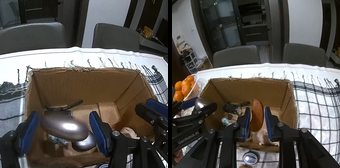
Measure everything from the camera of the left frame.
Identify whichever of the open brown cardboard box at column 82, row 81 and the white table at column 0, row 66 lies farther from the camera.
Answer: white table
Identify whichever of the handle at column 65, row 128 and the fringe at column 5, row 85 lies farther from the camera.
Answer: fringe
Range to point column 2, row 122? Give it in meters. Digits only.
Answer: 0.21
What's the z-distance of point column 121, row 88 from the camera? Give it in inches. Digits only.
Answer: 10
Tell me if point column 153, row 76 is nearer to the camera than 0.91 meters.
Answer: Yes.
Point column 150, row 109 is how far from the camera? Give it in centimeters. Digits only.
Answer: 11
